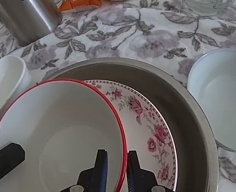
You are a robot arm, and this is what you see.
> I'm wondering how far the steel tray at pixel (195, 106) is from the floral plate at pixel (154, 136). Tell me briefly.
About 43 millimeters apart.
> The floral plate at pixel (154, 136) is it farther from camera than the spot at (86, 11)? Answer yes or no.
no
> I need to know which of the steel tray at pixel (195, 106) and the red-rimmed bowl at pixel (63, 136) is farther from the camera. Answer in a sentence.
The red-rimmed bowl, it's more distant.
